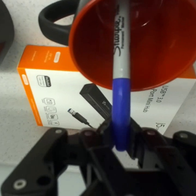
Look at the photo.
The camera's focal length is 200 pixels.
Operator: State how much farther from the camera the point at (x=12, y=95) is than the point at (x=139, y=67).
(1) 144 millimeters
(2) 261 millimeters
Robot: (1) 144 millimeters
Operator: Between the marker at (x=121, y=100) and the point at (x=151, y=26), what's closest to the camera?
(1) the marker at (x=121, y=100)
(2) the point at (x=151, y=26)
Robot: (1) the marker at (x=121, y=100)
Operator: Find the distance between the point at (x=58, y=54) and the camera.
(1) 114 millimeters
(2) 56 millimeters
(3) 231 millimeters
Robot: (3) 231 millimeters
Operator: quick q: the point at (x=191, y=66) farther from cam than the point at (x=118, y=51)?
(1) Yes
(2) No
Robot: (1) Yes
